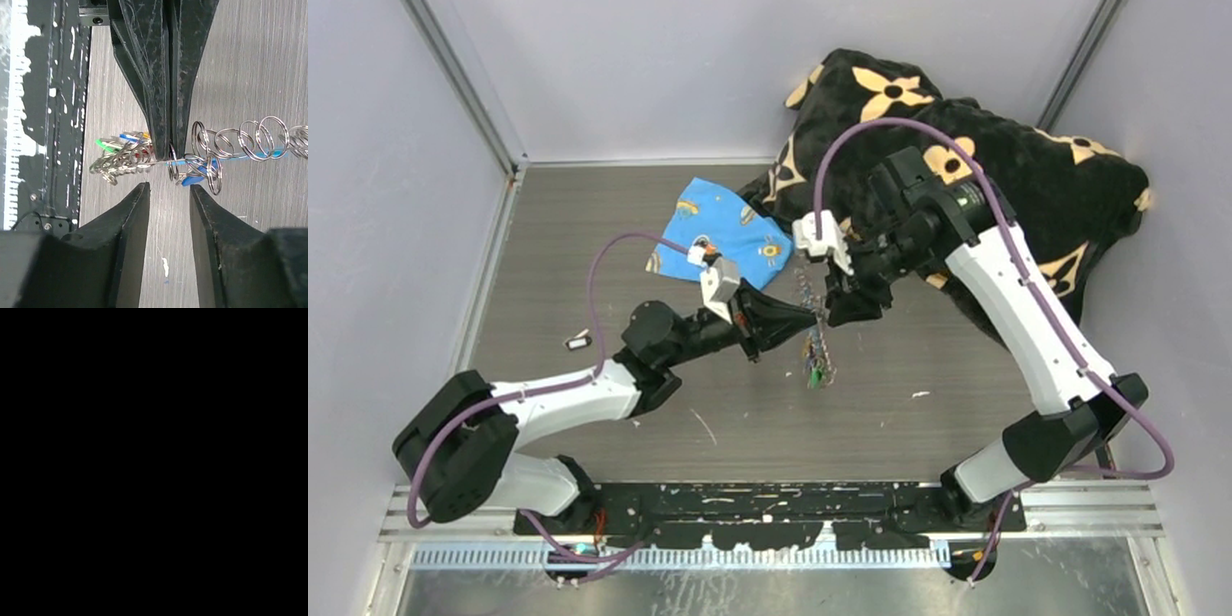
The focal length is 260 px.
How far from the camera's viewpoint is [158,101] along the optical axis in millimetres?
126

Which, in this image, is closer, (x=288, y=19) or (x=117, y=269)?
(x=117, y=269)

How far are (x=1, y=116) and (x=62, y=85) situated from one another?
0.117 meters

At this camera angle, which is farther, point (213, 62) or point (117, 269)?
point (213, 62)

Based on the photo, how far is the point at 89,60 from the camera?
0.428 m

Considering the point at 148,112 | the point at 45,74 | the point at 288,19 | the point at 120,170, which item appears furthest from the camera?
the point at 45,74

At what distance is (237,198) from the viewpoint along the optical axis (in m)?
0.409

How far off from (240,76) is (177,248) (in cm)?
29.3

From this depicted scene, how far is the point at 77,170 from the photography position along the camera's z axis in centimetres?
43.9

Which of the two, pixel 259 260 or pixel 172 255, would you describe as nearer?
pixel 259 260

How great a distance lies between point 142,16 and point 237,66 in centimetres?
33.2

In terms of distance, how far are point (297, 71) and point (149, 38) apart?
36.4 cm

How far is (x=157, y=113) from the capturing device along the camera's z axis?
0.130 meters

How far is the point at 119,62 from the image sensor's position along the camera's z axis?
0.162m

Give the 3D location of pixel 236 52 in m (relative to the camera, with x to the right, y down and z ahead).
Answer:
(0.129, -0.157, 0.398)

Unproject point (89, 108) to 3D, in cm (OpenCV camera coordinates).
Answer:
(-10.4, -7.3, 43.2)

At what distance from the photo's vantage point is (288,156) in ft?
1.298

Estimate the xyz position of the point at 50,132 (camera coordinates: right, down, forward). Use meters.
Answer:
(-0.169, -0.034, 0.440)

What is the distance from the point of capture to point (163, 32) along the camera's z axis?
0.112 metres

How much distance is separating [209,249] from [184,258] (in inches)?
15.17

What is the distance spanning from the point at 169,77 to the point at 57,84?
0.358 m

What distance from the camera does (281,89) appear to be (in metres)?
0.392

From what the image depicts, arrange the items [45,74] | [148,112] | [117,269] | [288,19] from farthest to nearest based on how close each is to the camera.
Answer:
[45,74]
[288,19]
[148,112]
[117,269]
